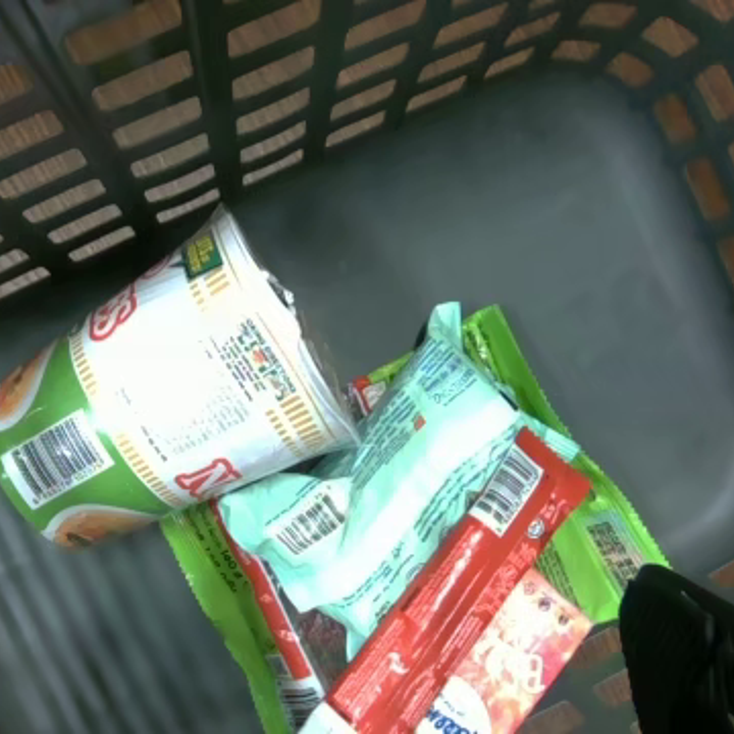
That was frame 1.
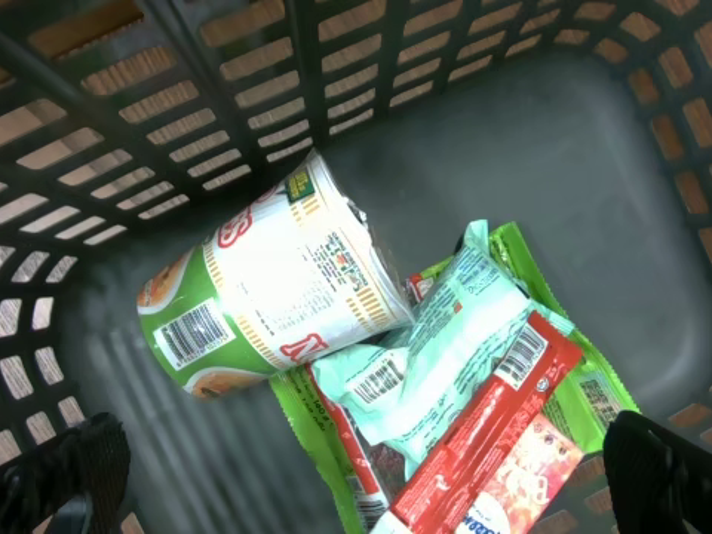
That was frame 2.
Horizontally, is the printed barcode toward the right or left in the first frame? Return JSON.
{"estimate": "left"}

